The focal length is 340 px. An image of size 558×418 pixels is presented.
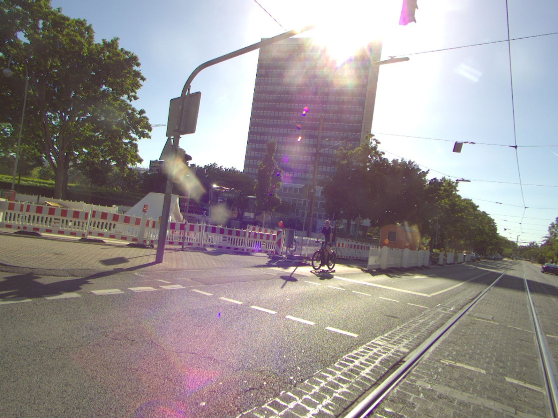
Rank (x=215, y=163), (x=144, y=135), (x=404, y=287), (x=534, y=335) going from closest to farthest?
(x=534, y=335), (x=404, y=287), (x=144, y=135), (x=215, y=163)

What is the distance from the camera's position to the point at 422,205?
48.9 meters

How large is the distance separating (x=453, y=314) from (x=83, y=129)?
24039 millimetres

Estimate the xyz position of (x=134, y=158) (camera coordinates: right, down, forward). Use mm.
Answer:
(-12194, -4132, 28538)

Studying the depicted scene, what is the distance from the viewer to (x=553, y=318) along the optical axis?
9828 mm

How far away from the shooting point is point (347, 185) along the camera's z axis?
3118 centimetres

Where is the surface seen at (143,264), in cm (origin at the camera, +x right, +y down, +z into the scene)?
(-343, 137, 853)

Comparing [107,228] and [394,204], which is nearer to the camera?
[107,228]

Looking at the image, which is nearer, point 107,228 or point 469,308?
point 469,308

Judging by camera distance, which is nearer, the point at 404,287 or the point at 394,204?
the point at 404,287

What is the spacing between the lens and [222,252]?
13917 mm

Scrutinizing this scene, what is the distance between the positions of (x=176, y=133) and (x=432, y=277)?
45.7 feet

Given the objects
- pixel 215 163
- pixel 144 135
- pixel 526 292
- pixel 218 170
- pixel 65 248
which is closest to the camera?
pixel 65 248

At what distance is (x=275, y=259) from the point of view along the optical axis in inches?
543

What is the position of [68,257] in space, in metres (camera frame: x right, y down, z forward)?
(-4.96, 1.10, 7.82)

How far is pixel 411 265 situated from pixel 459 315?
1425cm

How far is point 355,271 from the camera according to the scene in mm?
14441

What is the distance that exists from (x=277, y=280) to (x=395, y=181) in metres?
24.9

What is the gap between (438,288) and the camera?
494 inches

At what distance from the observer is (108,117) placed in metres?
20.1

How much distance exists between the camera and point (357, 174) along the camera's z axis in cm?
2924

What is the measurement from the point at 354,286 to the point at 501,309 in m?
4.08

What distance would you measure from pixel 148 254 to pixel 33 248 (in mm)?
2925
